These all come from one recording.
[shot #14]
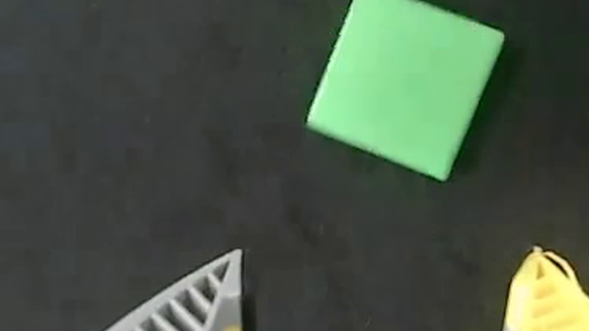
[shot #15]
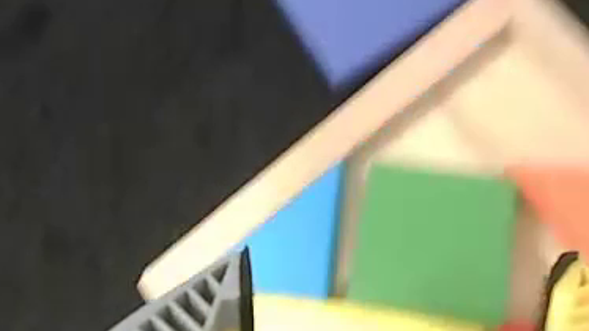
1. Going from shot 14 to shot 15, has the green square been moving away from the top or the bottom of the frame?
the top
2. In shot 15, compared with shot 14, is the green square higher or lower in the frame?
lower
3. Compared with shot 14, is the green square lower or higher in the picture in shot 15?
lower
